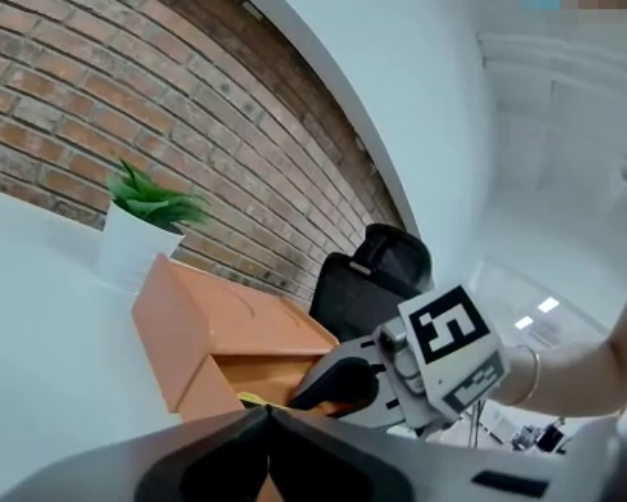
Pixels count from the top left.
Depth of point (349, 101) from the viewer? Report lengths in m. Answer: I'd estimate 0.734 meters.
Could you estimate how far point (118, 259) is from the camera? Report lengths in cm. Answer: Looks like 21.8 centimeters.
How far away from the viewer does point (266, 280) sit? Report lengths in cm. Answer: Approximately 89.0 centimeters.
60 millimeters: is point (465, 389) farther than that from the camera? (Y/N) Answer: Y
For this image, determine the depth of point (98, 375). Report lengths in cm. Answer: Approximately 10.8 centimeters.
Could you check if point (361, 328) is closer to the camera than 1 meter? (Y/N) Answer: Y
